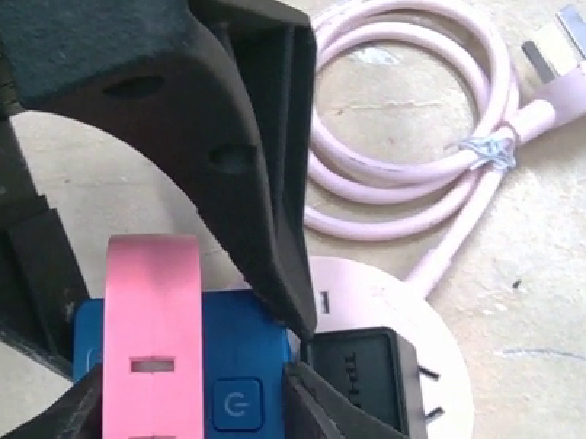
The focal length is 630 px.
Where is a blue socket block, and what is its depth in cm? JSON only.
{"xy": [243, 336], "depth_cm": 15.4}
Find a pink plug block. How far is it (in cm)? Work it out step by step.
Position in the image: (154, 321)
Edge pixels: (102, 417), (202, 417)
Size in the image = 202 - 102 = 100 px
Real size ~ 1.6 cm
Depth = focal length * real size / size in the image = 630 * 1.6 / 100 = 10.1 cm
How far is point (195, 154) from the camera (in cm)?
10.3
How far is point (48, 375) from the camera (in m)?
0.266
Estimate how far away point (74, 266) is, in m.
0.188
